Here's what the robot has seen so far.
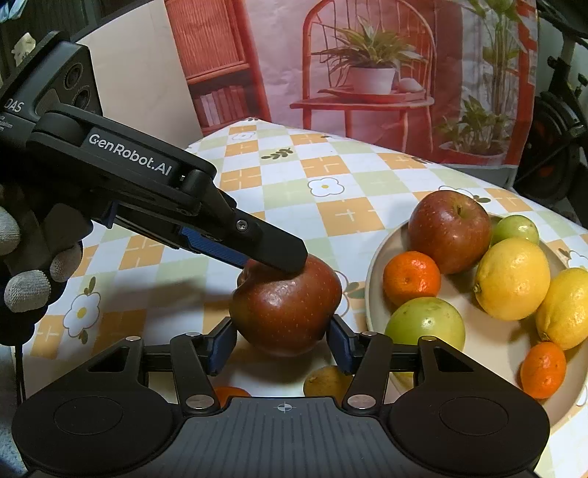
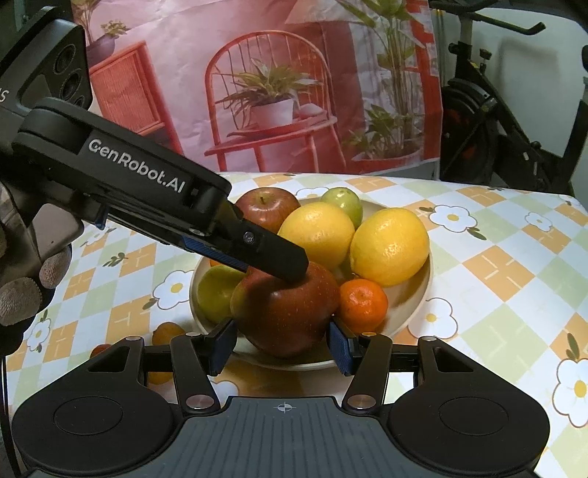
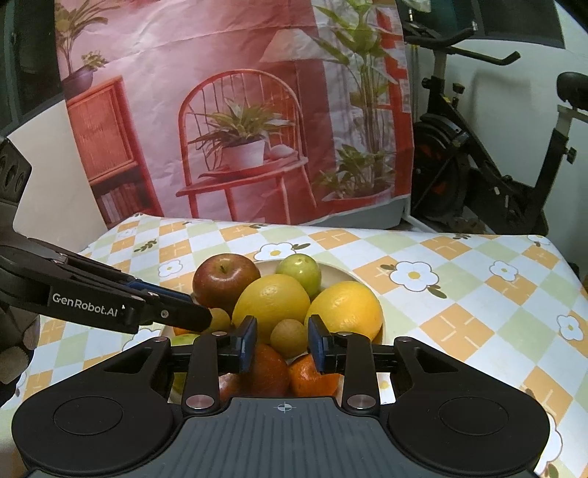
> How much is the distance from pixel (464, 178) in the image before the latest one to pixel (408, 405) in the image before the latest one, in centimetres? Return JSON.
{"answer_cm": 132.5}
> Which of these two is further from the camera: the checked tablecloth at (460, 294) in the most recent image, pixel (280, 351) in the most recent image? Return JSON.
{"answer": "checked tablecloth at (460, 294) in the most recent image"}
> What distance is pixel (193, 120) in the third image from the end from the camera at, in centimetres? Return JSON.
{"answer_cm": 97.4}
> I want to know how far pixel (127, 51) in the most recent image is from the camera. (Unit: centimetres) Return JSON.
{"answer_cm": 54.4}
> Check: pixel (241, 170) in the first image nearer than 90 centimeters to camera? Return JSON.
{"answer": true}
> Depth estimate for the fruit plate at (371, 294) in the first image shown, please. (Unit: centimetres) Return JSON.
{"answer_cm": 16.8}
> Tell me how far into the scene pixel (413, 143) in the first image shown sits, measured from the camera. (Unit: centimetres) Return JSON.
{"answer_cm": 78.2}
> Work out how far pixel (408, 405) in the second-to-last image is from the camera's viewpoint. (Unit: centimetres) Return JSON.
{"answer_cm": 5.2}
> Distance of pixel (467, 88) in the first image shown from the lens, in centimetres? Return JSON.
{"answer_cm": 61.7}
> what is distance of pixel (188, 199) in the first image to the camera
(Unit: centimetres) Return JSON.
{"answer_cm": 8.9}
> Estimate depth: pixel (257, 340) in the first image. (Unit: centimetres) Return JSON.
{"answer_cm": 12.6}
